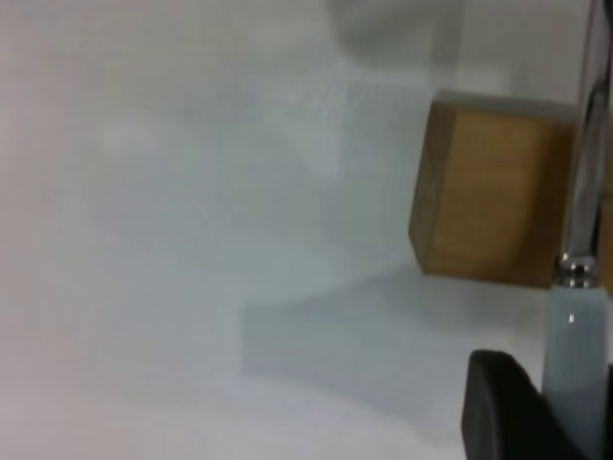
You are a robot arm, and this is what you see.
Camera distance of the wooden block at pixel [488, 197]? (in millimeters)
122 mm
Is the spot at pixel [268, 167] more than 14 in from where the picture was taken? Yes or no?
No
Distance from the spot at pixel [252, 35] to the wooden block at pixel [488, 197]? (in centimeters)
7 cm
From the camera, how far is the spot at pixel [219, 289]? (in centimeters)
16 cm
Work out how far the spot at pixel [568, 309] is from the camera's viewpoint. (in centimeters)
11 cm
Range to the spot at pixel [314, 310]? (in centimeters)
16 cm
